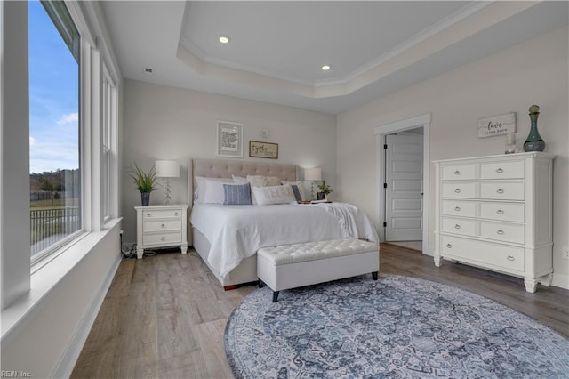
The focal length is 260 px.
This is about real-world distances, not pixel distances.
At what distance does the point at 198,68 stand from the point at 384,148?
335 centimetres

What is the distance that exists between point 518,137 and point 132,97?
5.11 metres

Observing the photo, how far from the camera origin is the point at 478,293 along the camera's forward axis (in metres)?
2.45

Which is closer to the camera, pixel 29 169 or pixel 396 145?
pixel 29 169

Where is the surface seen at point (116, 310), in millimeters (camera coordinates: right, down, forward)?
(-1316, 953, 2047)

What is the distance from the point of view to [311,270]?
2373mm

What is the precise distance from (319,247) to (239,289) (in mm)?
881

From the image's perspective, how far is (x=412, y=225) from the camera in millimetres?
4906

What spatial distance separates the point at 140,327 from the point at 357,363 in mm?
1455

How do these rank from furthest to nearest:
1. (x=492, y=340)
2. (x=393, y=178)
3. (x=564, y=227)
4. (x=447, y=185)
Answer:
(x=393, y=178) → (x=447, y=185) → (x=564, y=227) → (x=492, y=340)

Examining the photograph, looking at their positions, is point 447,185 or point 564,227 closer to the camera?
point 564,227

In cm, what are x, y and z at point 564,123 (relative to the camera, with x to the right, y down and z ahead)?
(279, -66, 260)

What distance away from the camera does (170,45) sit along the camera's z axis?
9.85 ft

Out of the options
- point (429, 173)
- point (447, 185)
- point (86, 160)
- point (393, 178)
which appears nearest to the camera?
point (86, 160)

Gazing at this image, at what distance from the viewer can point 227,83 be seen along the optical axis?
4023 mm

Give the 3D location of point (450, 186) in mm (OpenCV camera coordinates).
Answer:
(2054, -39, 3229)

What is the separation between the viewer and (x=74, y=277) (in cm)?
153

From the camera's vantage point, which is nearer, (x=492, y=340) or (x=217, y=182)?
(x=492, y=340)

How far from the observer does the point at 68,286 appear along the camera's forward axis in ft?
4.68

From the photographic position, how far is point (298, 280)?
7.63ft

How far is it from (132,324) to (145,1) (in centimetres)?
266

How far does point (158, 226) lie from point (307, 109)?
3.56 m

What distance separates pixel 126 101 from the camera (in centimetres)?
392
